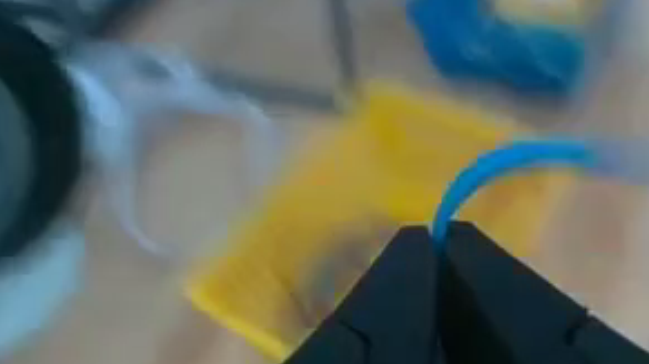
**Question:** Of the surface at [217, 110] and the surface at [433, 293], which has the smaller depth?
1: the surface at [217, 110]
2: the surface at [433, 293]
**Answer:** 2: the surface at [433, 293]

**Question:** Report the point-to-point distance between the surface at [638, 23] and the surface at [155, 101].
1: 25.6 in
2: 3.3 in
3: 13.0 in
4: 6.6 in
**Answer:** 3: 13.0 in

**Question:** Distance of the surface at [638, 23] from the lens?
1: 18.7 in
2: 29.5 in
3: 11.9 in
4: 7.6 in
**Answer:** 1: 18.7 in

